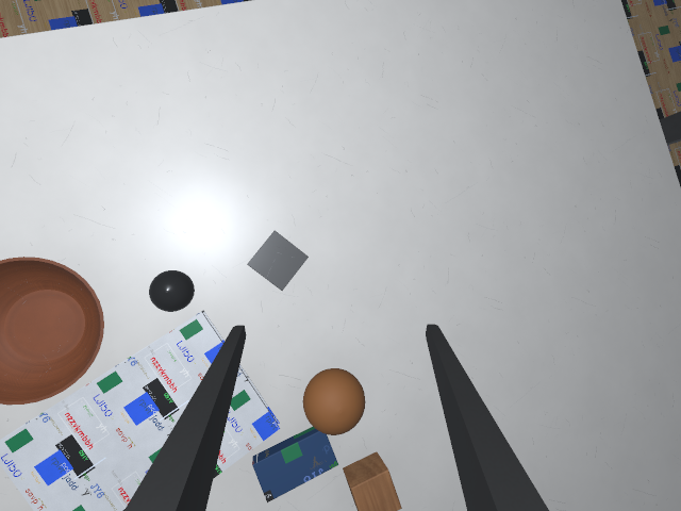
Find the distance between the block located at (x=371, y=484) and the camera.
38.3 cm
Distance of the cube located at (x=278, y=260) relative to the box located at (x=294, y=462)?
21.8 cm
Tell me the distance from the camera to the ball located at (x=334, y=401).
36.0 cm
